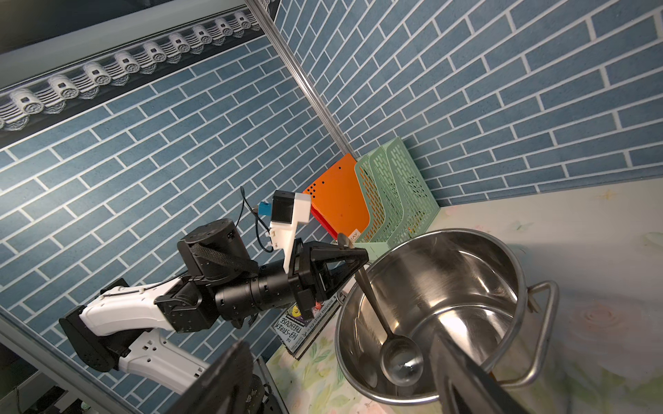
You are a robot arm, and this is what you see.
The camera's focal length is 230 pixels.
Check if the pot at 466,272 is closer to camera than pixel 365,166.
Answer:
Yes
